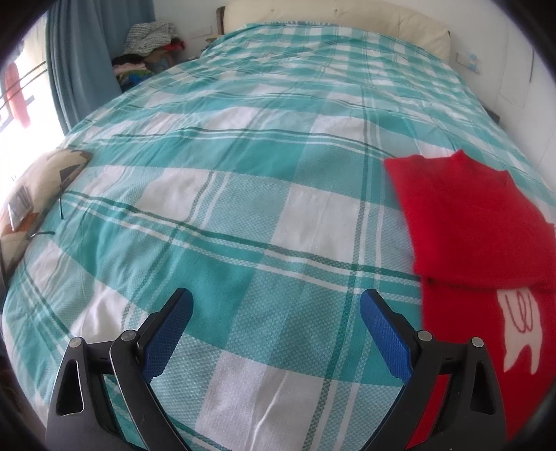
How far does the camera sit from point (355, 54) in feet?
2.54

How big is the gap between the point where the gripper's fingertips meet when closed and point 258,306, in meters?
0.03

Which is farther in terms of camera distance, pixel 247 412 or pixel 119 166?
pixel 119 166

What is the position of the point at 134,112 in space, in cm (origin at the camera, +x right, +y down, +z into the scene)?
(-39.5, -33.2, 43.6)

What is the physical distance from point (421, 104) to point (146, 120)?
70.3cm

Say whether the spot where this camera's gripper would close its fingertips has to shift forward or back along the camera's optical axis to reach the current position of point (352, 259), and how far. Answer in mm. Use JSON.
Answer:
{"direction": "forward", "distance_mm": 46}

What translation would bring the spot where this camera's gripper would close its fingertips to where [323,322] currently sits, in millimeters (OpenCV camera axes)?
(35, 33, 13)

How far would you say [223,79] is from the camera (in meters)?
0.51

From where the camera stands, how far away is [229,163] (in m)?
0.24

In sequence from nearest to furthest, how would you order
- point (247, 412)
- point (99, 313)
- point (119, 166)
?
point (247, 412) < point (99, 313) < point (119, 166)

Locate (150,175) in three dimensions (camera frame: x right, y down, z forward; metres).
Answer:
(-0.169, -0.075, 0.249)

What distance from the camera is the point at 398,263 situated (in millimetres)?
169

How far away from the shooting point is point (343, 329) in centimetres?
14.0

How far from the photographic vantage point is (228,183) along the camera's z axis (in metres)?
0.23

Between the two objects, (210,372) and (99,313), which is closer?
(210,372)

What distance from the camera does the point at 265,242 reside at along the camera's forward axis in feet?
0.61

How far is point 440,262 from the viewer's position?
144 millimetres

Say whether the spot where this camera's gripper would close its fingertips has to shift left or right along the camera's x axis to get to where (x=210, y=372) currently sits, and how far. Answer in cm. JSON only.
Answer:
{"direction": "left", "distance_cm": 4.5}

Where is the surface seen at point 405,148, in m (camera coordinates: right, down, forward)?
(0.192, -0.122, 0.259)

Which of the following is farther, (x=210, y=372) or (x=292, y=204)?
(x=292, y=204)

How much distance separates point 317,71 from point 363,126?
456mm

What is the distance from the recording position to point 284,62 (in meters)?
0.63

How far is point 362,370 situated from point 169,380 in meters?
0.14

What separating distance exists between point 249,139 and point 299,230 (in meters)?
0.15

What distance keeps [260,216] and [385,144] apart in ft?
0.69

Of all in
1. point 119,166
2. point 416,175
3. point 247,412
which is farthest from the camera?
point 119,166

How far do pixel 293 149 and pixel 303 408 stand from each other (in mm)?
259
